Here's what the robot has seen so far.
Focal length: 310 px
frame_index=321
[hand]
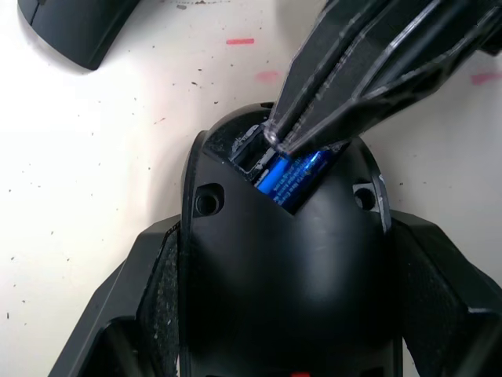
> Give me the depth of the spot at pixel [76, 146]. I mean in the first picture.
From where the picture was taken, the spot at pixel [76, 146] is about 4.6 inches away.
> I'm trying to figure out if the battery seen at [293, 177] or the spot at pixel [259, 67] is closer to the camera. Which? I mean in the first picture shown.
For the battery seen at [293, 177] versus the spot at pixel [259, 67], closer to the camera is the battery seen at [293, 177].
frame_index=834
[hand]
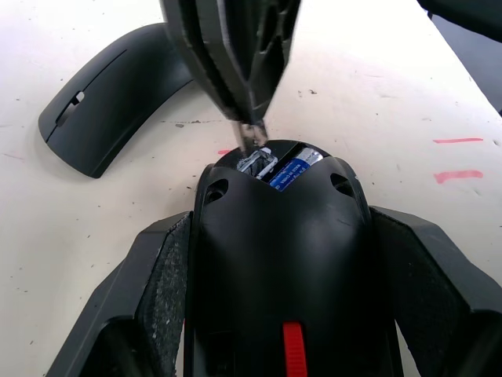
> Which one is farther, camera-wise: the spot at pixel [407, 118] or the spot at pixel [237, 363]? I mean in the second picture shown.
For the spot at pixel [407, 118] versus the spot at pixel [237, 363], the deeper object is the spot at pixel [407, 118].
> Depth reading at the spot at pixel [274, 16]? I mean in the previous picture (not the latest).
The spot at pixel [274, 16] lies at roughly 5.0 inches from the camera.
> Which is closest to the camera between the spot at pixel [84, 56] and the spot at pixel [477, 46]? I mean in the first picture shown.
Of the spot at pixel [84, 56] and the spot at pixel [477, 46], the shallower in depth is the spot at pixel [477, 46].
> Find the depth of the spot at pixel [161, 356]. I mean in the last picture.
The spot at pixel [161, 356] lies at roughly 2.5 inches from the camera.
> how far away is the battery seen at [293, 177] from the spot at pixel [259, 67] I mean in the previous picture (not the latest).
The spot at pixel [259, 67] and the battery seen at [293, 177] sit about 2.4 inches from each other.
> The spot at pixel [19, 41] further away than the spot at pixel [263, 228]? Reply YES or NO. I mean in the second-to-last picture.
YES
